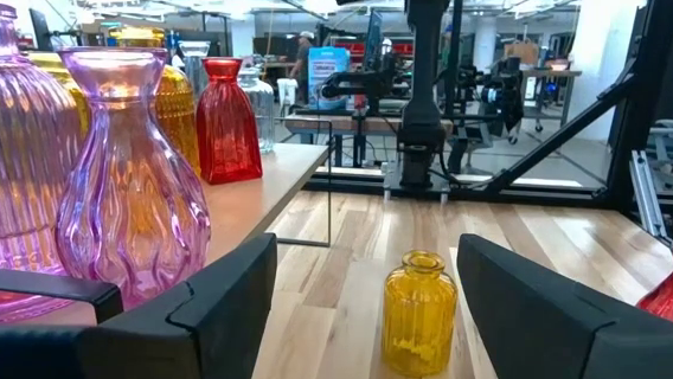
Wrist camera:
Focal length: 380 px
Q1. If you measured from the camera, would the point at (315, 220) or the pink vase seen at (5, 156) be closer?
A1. The pink vase seen at (5, 156) is closest.

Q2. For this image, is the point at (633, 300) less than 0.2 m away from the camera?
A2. No

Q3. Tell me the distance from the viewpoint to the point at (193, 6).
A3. Approximately 494.3 cm.

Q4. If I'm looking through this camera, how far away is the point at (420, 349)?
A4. The camera is 32.1 cm from the point at (420, 349).

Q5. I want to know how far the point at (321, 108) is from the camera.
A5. Roughly 195.6 cm.

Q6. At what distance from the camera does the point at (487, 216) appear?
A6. Approximately 67.1 cm.

